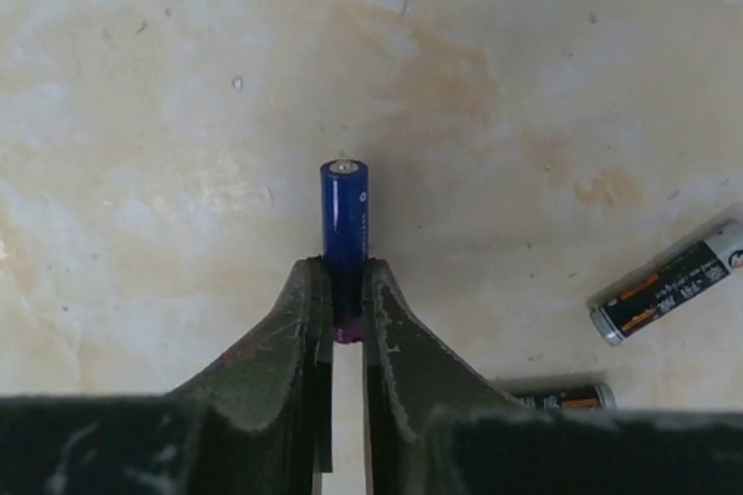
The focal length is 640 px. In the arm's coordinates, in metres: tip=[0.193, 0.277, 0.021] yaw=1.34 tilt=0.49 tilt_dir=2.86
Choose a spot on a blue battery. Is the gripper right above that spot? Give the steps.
Blue battery: at (344, 211)
Going straight down, the gripper lands at: (347, 259)
Error right in the picture ≈ -0.001 m
Error up in the picture ≈ 0.018 m
Picture right, in the arm's axes = (cos(yaw), sin(yaw)) = (cos(1.34), sin(1.34)) = (0.229, 0.973)
Picture up, in the arm's axes = (-sin(yaw), cos(yaw)) = (-0.973, 0.229)
Move = error right × picture right + error up × picture up = -0.001 × (0.229, 0.973) + 0.018 × (-0.973, 0.229) = (-0.018, 0.003) m
Target = tip + move = (0.193, 0.277) + (-0.018, 0.003) = (0.175, 0.280) m
Length of the move = √((-0.018)² + 0.003²) = 0.018 m
Lined up (within 0.02 m)? 0.018 < 0.02, so yes
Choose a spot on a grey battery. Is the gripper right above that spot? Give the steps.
Grey battery: at (675, 283)
Going straight down, the gripper lands at: (347, 259)
Error right in the picture ≈ 0.078 m
Error up in the picture ≈ -0.003 m
Picture right, in the arm's axes = (cos(yaw), sin(yaw)) = (cos(1.34), sin(1.34)) = (0.229, 0.973)
Picture up, in the arm's axes = (-sin(yaw), cos(yaw)) = (-0.973, 0.229)
Move = error right × picture right + error up × picture up = 0.078 × (0.229, 0.973) + (-0.003) × (-0.973, 0.229) = (0.021, 0.075) m
Target = tip + move = (0.193, 0.277) + (0.021, 0.075) = (0.214, 0.352) m
Length of the move = √(0.021² + 0.075²) = 0.078 m
Lined up (within 0.02 m)? 0.078 ≥ 0.02, so no
